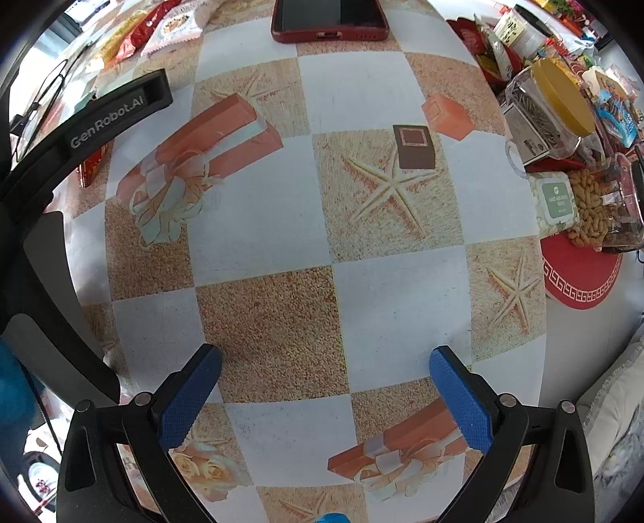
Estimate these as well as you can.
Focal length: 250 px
Prompt: Range to the point at (x=502, y=153)? I need it in inches.
Response: 5.2 in

Prompt: Camera distance of the point at (x=485, y=201)? I need it in inches.
Response: 5.2 in

Prompt: How far is the point at (x=392, y=110) from where the picture was taken? I need it in inches.
Response: 5.2 in

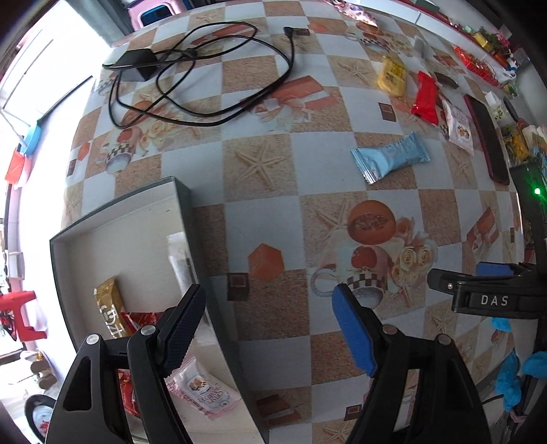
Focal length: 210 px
Prompt: Range to the point at (x=338, y=97)? I need it in inches.
Response: 7.4 in

Prompt: Camera distance of the point at (x=308, y=55)? I need it in inches.
Response: 7.6 in

Prompt: How far is the point at (x=238, y=233) from where the picture was taken? I need it in inches.
Response: 7.2 in

